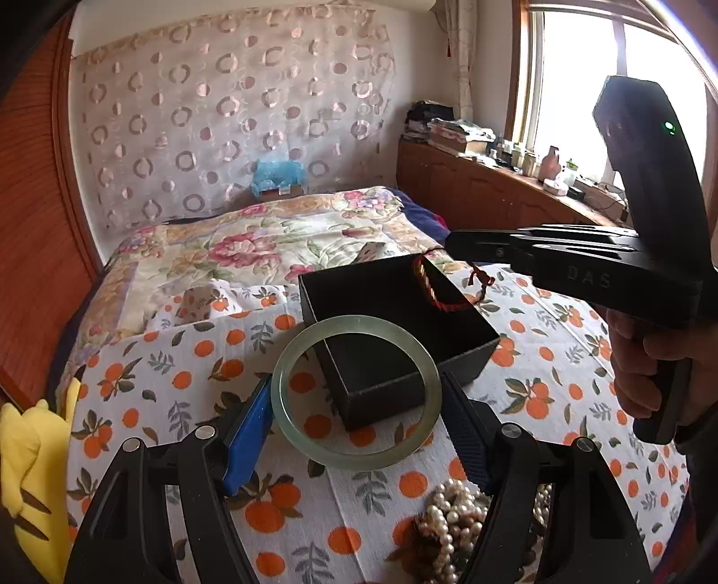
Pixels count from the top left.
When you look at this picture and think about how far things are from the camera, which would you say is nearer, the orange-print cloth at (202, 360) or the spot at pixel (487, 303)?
Comparing the orange-print cloth at (202, 360) and the spot at pixel (487, 303), the smaller distance from the camera belongs to the orange-print cloth at (202, 360).
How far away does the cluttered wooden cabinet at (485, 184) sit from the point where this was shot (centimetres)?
Seen from the camera, the cluttered wooden cabinet at (485, 184) lies at a depth of 136.2 centimetres.
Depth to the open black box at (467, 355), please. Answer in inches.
The z-distance from the camera to the open black box at (467, 355) is 7.1 inches.
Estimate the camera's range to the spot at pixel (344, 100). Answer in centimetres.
Measured from the camera, the spot at pixel (344, 100) is 156.3 centimetres away.
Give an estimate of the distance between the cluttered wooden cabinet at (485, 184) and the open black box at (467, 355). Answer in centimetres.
The straight-line distance between the cluttered wooden cabinet at (485, 184) and the open black box at (467, 355) is 153.3 centimetres.
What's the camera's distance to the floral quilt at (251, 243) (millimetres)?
The floral quilt at (251, 243) is at a depth of 974 millimetres.
